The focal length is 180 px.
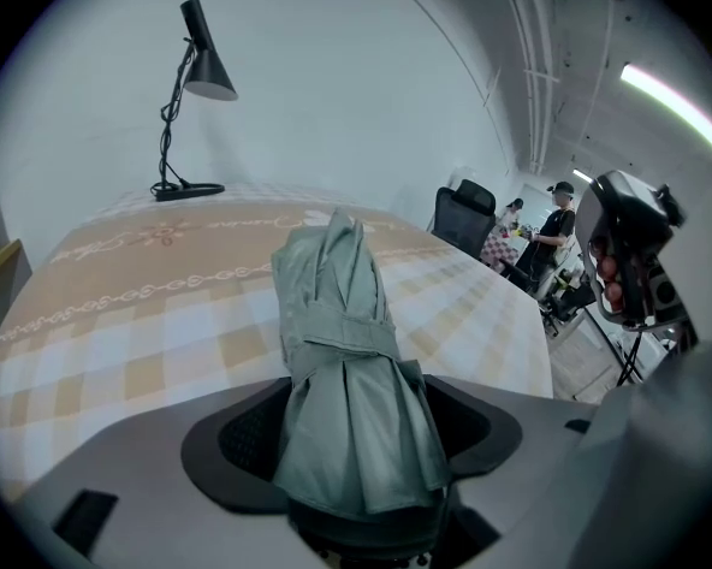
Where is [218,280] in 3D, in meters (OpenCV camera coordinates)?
(-0.140, -0.004, 0.160)

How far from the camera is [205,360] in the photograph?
0.318 ft

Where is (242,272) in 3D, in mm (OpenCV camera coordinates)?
(-124, -13, 181)

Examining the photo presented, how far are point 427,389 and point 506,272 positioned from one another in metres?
1.327

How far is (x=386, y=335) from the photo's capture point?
10.7 cm

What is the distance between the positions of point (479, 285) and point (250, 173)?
89.7 centimetres

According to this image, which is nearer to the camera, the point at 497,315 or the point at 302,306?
the point at 302,306

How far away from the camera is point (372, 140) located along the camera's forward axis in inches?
34.64

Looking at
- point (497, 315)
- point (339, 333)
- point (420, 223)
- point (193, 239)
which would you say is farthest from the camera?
point (420, 223)

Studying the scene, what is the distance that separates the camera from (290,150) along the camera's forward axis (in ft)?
2.240

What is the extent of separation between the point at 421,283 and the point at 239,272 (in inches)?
9.66

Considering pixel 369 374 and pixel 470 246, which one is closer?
pixel 369 374

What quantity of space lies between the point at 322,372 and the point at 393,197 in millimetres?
1390

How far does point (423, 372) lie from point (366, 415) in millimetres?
87

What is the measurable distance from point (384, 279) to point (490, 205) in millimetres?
1276

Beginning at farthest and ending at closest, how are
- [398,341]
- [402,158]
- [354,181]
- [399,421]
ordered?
[402,158]
[354,181]
[398,341]
[399,421]

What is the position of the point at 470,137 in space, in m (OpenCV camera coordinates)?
(1.163, -1.512, 1.372)

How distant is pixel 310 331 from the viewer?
0.337 feet

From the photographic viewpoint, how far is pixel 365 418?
0.075 meters

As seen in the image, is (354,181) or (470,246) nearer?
(354,181)

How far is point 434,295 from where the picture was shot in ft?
0.823

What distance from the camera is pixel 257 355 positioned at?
114mm

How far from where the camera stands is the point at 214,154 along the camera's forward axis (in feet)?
1.667
